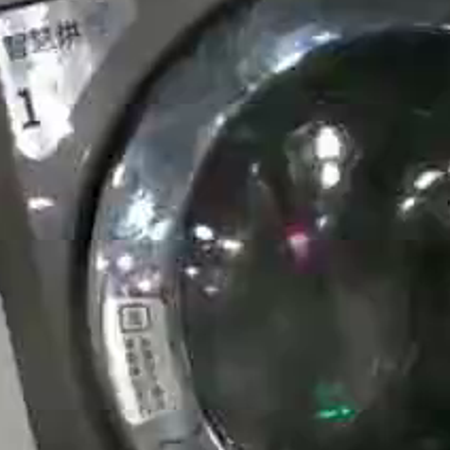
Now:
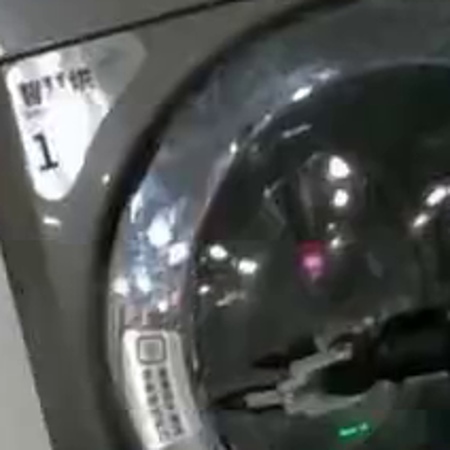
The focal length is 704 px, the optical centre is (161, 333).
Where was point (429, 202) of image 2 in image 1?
[419, 184]
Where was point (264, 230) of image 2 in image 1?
[250, 204]
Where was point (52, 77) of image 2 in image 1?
[37, 31]
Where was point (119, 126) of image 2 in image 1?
[107, 86]
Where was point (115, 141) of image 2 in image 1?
[102, 102]
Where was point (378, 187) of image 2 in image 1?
[369, 165]
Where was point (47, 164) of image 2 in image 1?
[30, 122]
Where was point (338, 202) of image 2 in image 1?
[326, 180]
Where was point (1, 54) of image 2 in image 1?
out of view
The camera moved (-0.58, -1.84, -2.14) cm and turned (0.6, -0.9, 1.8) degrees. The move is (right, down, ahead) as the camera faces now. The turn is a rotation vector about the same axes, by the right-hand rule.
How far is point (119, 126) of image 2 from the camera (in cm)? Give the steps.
In image 1: (107, 86)
Lens distortion: small
With the camera's turn undone = (107, 86) rotated by (-0.6, 0.9, -1.8) degrees = (111, 96)
Parallax in y = 96 - 126 = -30 px
Pixels from centre = 96 - 333 = -237 px
Depth = (focal length · move down - pixels from centre · move ahead) / parallax = (704 · (-1.84) - (-237) · (-2.14)) / (-30) = (-1295.36 - 507.18) / (-30) = -1802.54 / (-30) = 60.1 cm
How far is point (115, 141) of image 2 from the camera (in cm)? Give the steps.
In image 1: (102, 102)
Lens distortion: small
With the camera's turn undone = (102, 102) rotated by (-0.6, 0.9, -1.8) degrees = (106, 112)
Parallax in y = 112 - 141 = -29 px
Pixels from centre = 112 - 333 = -221 px
Depth = (focal length · move down - pixels from centre · move ahead) / parallax = (704 · (-1.84) - (-221) · (-2.14)) / (-29) = (-1295.36 - 472.94) / (-29) = -1768.3 / (-29) = 61.0 cm
